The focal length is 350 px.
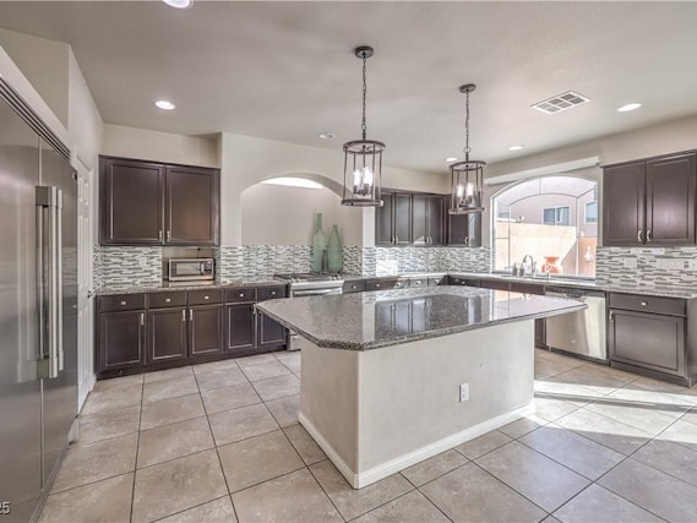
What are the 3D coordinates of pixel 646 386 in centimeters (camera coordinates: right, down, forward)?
(283, 119, 349)

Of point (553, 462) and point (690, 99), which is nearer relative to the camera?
point (553, 462)

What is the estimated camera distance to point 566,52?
2499 millimetres

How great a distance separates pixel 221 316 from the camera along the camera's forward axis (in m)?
4.00

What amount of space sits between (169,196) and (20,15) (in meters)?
2.01

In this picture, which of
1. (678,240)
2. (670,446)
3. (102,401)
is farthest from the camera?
(678,240)

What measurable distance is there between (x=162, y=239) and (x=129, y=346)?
1177mm

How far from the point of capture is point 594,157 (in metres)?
4.48

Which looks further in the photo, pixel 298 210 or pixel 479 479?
pixel 298 210

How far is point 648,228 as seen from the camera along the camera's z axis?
3.87m

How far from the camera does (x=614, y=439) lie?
2525 millimetres

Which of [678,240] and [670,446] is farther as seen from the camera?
[678,240]

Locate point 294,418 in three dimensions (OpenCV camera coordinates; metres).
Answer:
(-0.43, 1.22, 2.72)

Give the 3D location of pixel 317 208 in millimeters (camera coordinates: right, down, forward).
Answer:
(-509, -855, 5670)

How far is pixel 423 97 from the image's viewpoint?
3.18 meters

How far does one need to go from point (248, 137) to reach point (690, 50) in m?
4.01

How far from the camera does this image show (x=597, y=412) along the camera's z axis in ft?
9.60

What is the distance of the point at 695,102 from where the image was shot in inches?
134

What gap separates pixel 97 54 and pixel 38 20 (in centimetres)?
38

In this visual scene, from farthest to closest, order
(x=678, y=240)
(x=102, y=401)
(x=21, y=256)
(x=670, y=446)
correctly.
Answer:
(x=678, y=240) → (x=102, y=401) → (x=670, y=446) → (x=21, y=256)

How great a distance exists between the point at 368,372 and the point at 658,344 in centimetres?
338

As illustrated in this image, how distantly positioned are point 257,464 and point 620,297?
398 centimetres

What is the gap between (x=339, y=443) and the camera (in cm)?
212
